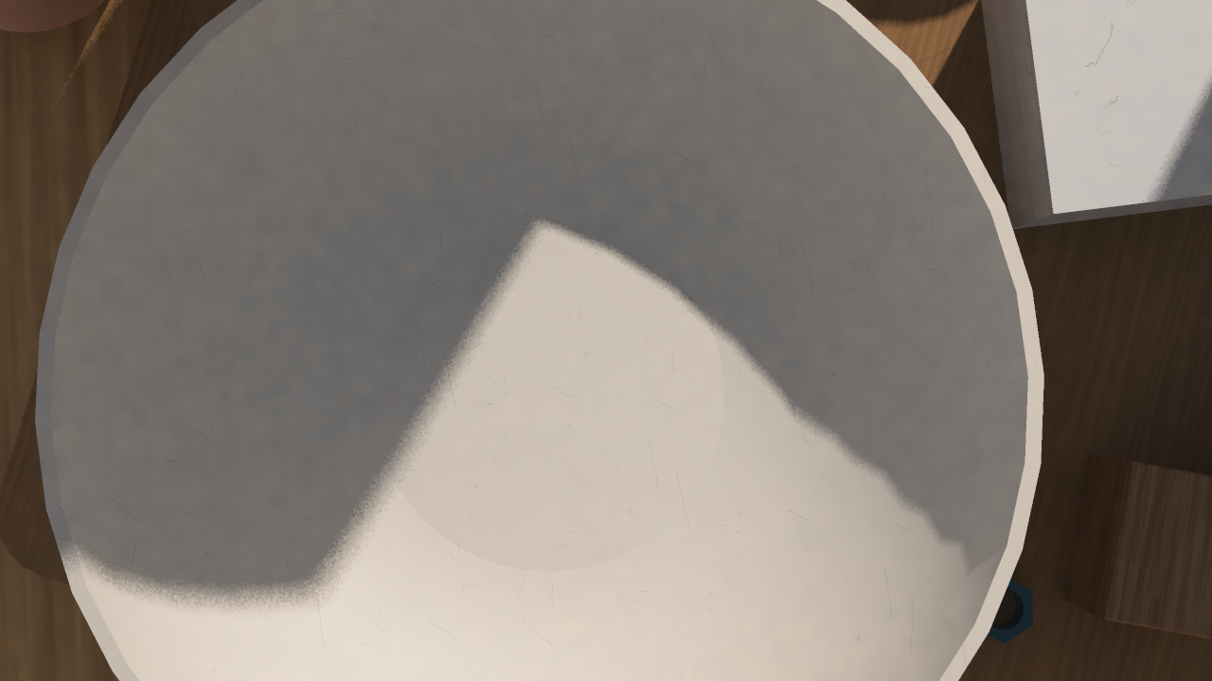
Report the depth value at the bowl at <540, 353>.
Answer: The bowl at <540, 353> has a depth from the camera of 37.5 cm.
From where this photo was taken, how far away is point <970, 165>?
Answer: The image puts point <970, 165> at a depth of 32.5 cm.
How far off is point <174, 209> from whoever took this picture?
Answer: From where the picture was taken, point <174, 209> is about 34.9 cm away.
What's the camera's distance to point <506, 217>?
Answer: The distance from the camera to point <506, 217> is 37.6 cm.
